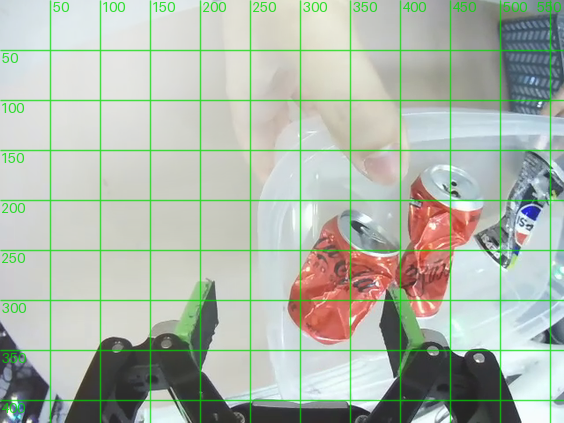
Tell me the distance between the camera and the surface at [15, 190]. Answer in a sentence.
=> Seen from the camera, the surface at [15, 190] lies at a depth of 31.3 cm.
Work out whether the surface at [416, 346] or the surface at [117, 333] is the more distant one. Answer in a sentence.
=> Comparing how far the surface at [416, 346] and the surface at [117, 333] are from the camera, the farther is the surface at [117, 333].
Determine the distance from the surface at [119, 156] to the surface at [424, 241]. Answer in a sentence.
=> From the surface at [119, 156] to the surface at [424, 241] it is 32.5 cm.
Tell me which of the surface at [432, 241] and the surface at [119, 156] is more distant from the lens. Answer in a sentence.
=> Seen from the camera, of the surface at [432, 241] and the surface at [119, 156] the further one is the surface at [119, 156].
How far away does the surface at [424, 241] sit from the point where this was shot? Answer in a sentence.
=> Relative to the camera, the surface at [424, 241] sits at a depth of 20.1 cm.
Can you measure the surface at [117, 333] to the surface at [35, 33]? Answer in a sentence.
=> The Euclidean distance from the surface at [117, 333] to the surface at [35, 33] measures 43.6 cm.
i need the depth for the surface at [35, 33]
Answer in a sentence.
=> As far as I can tell, the surface at [35, 33] is 24.9 cm from the camera.
